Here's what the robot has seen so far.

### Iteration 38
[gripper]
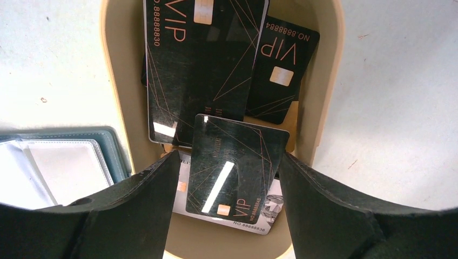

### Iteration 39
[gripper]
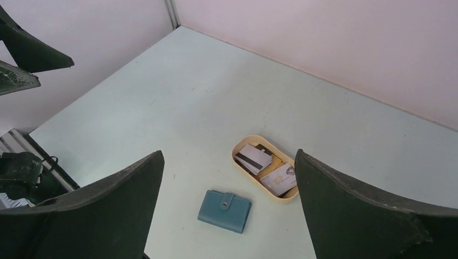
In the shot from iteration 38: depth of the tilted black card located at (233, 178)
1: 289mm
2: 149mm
2

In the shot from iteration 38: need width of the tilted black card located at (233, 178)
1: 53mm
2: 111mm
1

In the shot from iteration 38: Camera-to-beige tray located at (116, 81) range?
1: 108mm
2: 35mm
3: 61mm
1

